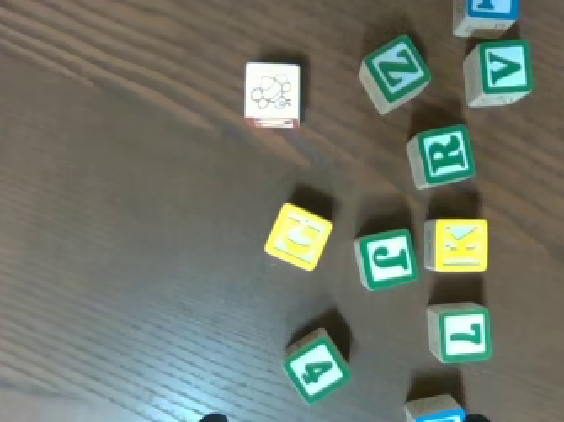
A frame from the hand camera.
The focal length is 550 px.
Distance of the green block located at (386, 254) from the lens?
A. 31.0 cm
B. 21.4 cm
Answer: A. 31.0 cm
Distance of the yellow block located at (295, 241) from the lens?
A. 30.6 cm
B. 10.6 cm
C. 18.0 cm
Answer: A. 30.6 cm
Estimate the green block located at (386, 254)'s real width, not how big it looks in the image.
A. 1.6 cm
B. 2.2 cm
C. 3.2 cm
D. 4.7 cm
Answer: C. 3.2 cm
